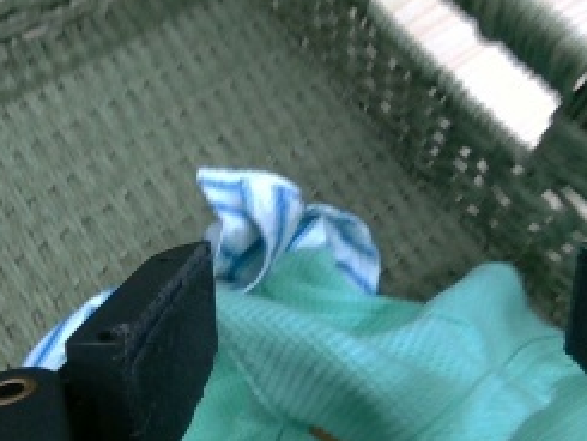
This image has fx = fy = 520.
**Question:** Please determine how far apart the mint-green garment at (403, 396) and the green woven basket at (20, 135) are.
**Answer:** 22.8 centimeters

**Question:** How far into the scene is the mint-green garment at (403, 396), counting from the camera?
**Answer:** 12.7 centimeters

**Question:** Nearer to camera: the surface at (552, 125), or the green woven basket at (20, 135)?
**Answer:** the surface at (552, 125)

**Question:** Is the surface at (398, 178) or is the surface at (219, 49) the farther one from the camera?
**Answer:** the surface at (219, 49)

**Question:** Depth reading at the surface at (322, 68)?
**Answer:** 26.1 centimeters

**Question:** How far does the camera sit from the surface at (180, 5)?
**Answer:** 29.3 centimeters

**Question:** Need to know if the surface at (470, 161) is further from the camera than the surface at (101, 188).
**Answer:** no

